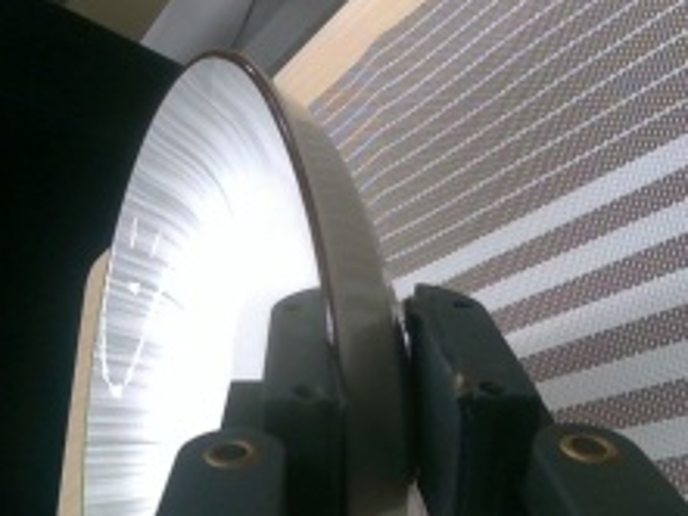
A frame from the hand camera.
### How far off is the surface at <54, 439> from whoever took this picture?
Approximately 1394 mm

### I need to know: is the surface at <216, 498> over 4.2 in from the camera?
No

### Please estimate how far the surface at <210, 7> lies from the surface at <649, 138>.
Approximately 2190 mm

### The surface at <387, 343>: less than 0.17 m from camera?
Yes

